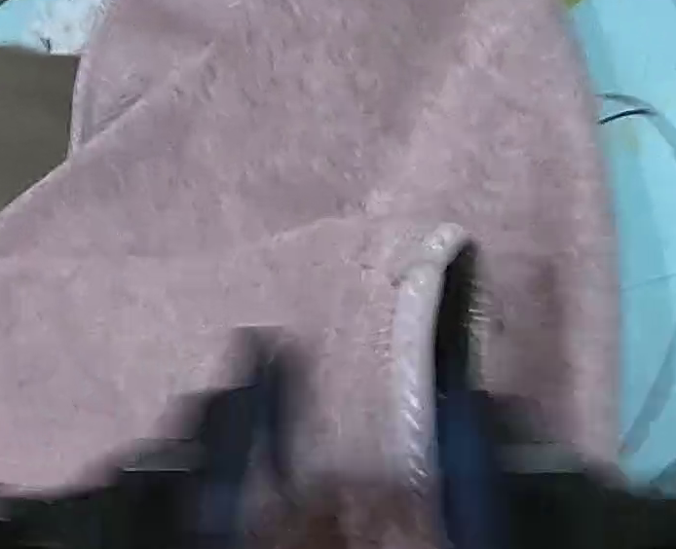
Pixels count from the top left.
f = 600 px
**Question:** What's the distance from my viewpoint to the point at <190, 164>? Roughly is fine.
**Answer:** Roughly 186mm.

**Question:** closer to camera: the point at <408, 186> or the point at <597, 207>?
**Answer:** The point at <597, 207>.

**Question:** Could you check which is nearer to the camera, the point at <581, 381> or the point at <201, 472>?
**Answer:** The point at <201, 472>.

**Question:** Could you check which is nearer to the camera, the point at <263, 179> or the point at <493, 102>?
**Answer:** The point at <493, 102>.

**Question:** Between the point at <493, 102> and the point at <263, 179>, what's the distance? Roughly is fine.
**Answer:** Roughly 70mm.

